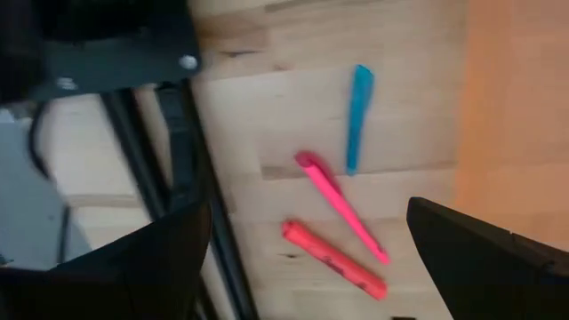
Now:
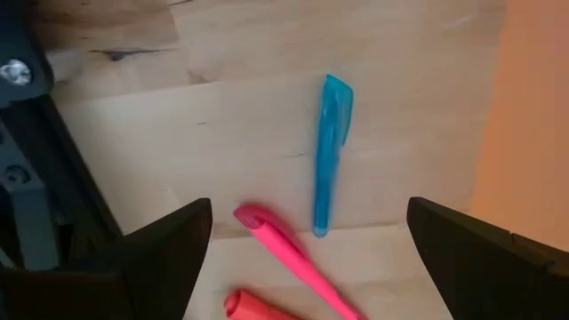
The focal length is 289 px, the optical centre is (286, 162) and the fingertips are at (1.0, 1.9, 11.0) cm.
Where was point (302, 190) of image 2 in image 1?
[340, 143]
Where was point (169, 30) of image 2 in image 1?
[264, 40]
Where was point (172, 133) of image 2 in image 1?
[259, 102]
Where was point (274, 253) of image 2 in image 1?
[319, 188]
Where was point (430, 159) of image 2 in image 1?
[427, 121]
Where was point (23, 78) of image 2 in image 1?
[191, 65]
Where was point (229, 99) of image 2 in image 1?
[297, 81]
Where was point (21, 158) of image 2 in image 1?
[180, 112]
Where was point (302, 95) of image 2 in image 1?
[342, 78]
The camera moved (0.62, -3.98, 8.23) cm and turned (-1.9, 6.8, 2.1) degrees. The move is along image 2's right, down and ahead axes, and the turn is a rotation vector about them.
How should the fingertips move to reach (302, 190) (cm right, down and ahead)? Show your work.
Same point in image 1: (340, 143)
Lens distortion: small
Without the rotation = (340, 143) rotated by (1.9, -6.8, -2.1) degrees = (304, 132)
Disparity in y = 132 - 190 = -58 px
Pixels from centre = 132 - 162 = -30 px
Depth = (focal length * move down - pixels from centre * move ahead) / disparity = (289 * (-3.98) - (-30) * 8.23) / (-58) = (-1150.22 - (-246.9)) / (-58) = -903.32 / (-58) = 15.6 cm
Right of the camera = (x - centre x) * depth / focal length = (302 - 286) * 15.6 / 289 = 0.9 cm
Down from the camera = (y - centre y) * depth / focal length = (190 - 162) * 15.6 / 289 = 1.5 cm
Offset = (right, down, depth) - fingertips = (0.9, 1.5, 15.6) - (1.0, 1.9, 11.0) = (-0.1, -0.4, 4.6) cm
Would the fingertips close on that exact spot? no
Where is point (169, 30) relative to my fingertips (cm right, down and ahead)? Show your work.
Same point in image 1: (264, 40)
Lens distortion: small
Without the rotation = (264, 40) rotated by (1.9, -6.8, -2.1) degrees = (224, 28)
Disparity in x = 224 - 169 = 55 px
Pixels from centre = 224 - 286 = -62 px
Depth = (focal length * move right - pixels from centre * move ahead) / disparity = (289 * 0.62 - (-62) * 8.23) / 55 = (179.18 - (-510.26)) / 55 = 689.44 / 55 = 12.5 cm
Right of the camera = (x - centre x) * depth / focal length = (169 - 286) * 12.5 / 289 = -5.1 cm
Down from the camera = (y - centre y) * depth / focal length = (30 - 162) * 12.5 / 289 = -5.7 cm
Offset = (right, down, depth) - fingertips = (-5.1, -5.7, 12.5) - (1.0, 1.9, 11.0) = (-6.1, -7.6, 1.5) cm
Would the fingertips close on that exact spot? no
